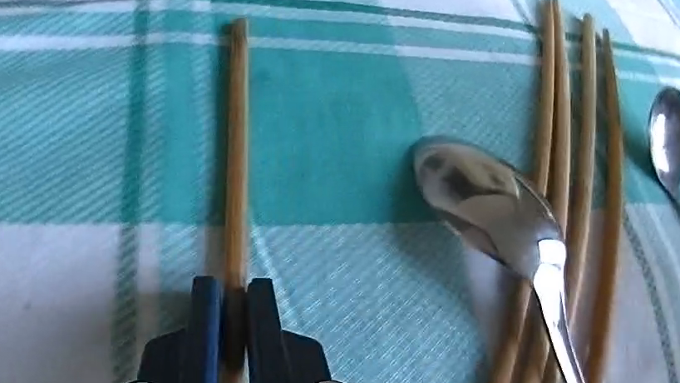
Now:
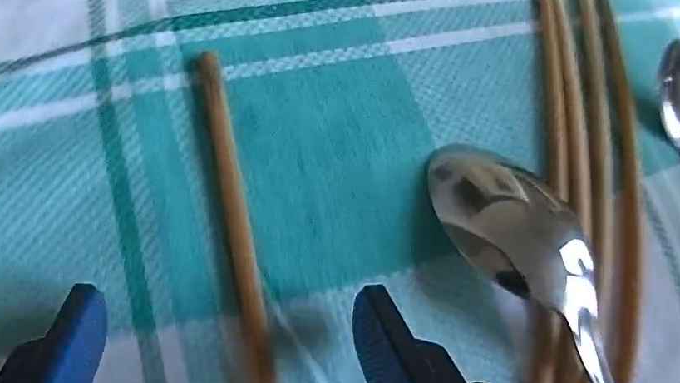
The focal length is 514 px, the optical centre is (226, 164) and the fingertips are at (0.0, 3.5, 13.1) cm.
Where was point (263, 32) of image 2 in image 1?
[287, 18]
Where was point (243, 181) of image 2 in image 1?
[248, 124]
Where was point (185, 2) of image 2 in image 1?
out of view
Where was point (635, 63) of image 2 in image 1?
[631, 112]
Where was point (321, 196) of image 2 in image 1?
[314, 151]
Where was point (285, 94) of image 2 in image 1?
[297, 67]
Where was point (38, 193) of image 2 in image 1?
[62, 99]
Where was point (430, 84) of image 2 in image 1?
[429, 85]
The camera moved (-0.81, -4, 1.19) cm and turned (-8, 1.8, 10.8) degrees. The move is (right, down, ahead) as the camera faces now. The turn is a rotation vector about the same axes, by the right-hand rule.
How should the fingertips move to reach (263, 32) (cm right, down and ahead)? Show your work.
In image 1: (287, 18)
Lens distortion: small
Corrected for the turn = (287, 18) rotated by (8, -1.8, -10.8) degrees = (237, -70)
Shift in y = -70 - 32 = -102 px
Pixels from centre = -70 - 164 = -234 px
Depth = (focal length × move down - pixels from centre × move ahead) / shift = (514 × (-4) - (-234) × 1.19) / (-102) = (-2056 - (-278.46)) / (-102) = -1777.54 / (-102) = 17.4 cm
Right of the camera = (x - centre x) × depth / focal length = (263 - 226) × 17.4 / 514 = 1.3 cm
Down from the camera = (y - centre y) × depth / focal length = (32 - 164) × 17.4 / 514 = -4.5 cm
From the fingertips = (right, down, depth) - fingertips = (1.3, -4.5, 17.4) - (0.0, 3.5, 13.1) = (1.3, -8.0, 4.3) cm
Between the fingers? no
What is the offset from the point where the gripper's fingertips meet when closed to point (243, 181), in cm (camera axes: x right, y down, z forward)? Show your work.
In image 1: (248, 124)
Lens distortion: small
Corrected for the turn = (248, 124) rotated by (8, -1.8, -10.8) degrees = (217, 49)
Shift in y = 49 - 181 = -132 px
Pixels from centre = 49 - 164 = -115 px
Depth = (focal length × move down - pixels from centre × move ahead) / shift = (514 × (-4) - (-115) × 1.19) / (-132) = (-2056 - (-136.85)) / (-132) = -1919.15 / (-132) = 14.5 cm
Right of the camera = (x - centre x) × depth / focal length = (243 - 226) × 14.5 / 514 = 0.5 cm
Down from the camera = (y - centre y) × depth / focal length = (181 - 164) × 14.5 / 514 = 0.5 cm
From the fingertips = (right, down, depth) - fingertips = (0.5, 0.5, 14.5) - (0.0, 3.5, 13.1) = (0.5, -3.0, 1.4) cm
Between the fingers? no
